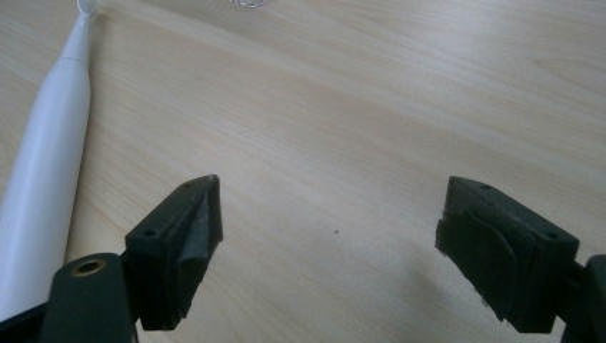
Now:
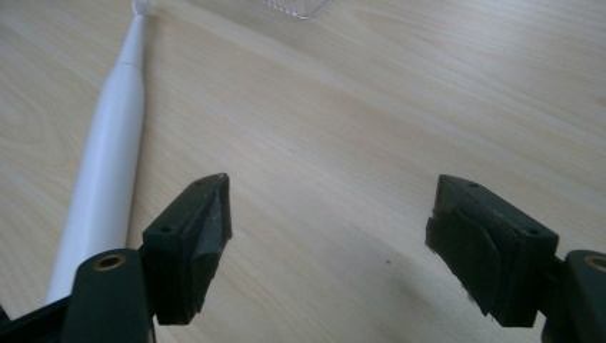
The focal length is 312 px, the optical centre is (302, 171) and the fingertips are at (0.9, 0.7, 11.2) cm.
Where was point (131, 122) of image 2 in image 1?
[73, 115]
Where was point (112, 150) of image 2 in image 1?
[50, 143]
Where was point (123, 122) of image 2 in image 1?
[63, 115]
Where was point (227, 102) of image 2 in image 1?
[176, 91]
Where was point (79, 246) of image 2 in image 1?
[8, 251]
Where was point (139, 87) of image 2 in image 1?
[84, 82]
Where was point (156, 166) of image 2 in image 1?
[103, 159]
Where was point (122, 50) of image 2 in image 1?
[65, 47]
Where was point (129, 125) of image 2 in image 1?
[70, 118]
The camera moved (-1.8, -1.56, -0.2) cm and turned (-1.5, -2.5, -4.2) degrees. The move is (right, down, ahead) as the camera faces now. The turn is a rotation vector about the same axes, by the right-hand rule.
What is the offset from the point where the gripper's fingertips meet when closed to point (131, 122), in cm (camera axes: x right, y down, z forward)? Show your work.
Same point in image 1: (73, 115)
Lens distortion: small
Corrected for the turn = (73, 115) rotated by (1.5, 2.5, 4.2) degrees = (97, 93)
Shift in x = 97 - 131 = -34 px
Pixels from centre = 97 - 302 = -205 px
Depth = (focal length × move right - pixels from centre × move ahead) / shift = (312 × (-1.8) - (-205) × (-0.2)) / (-34) = (-561.6 - 41) / (-34) = -602.6 / (-34) = 17.7 cm
Right of the camera = (x - centre x) × depth / focal length = (131 - 302) × 17.7 / 312 = -9.7 cm
Down from the camera = (y - centre y) × depth / focal length = (122 - 171) × 17.7 / 312 = -2.8 cm
Offset = (right, down, depth) - fingertips = (-9.7, -2.8, 17.7) - (0.9, 0.7, 11.2) = (-10.6, -3.5, 6.5) cm
Would the fingertips close on that exact spot? no
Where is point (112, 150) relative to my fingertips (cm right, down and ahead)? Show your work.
Same point in image 1: (50, 143)
Lens distortion: small
Corrected for the turn = (50, 143) rotated by (1.5, 2.5, 4.2) degrees = (74, 118)
Shift in x = 74 - 112 = -38 px
Pixels from centre = 74 - 302 = -228 px
Depth = (focal length × move right - pixels from centre × move ahead) / shift = (312 × (-1.8) - (-228) × (-0.2)) / (-38) = (-561.6 - 45.6) / (-38) = -607.2 / (-38) = 16.0 cm
Right of the camera = (x - centre x) × depth / focal length = (112 - 302) × 16.0 / 312 = -9.7 cm
Down from the camera = (y - centre y) × depth / focal length = (150 - 171) × 16.0 / 312 = -1.1 cm
Offset = (right, down, depth) - fingertips = (-9.7, -1.1, 16.0) - (0.9, 0.7, 11.2) = (-10.6, -1.8, 4.8) cm
Would the fingertips close on that exact spot? no
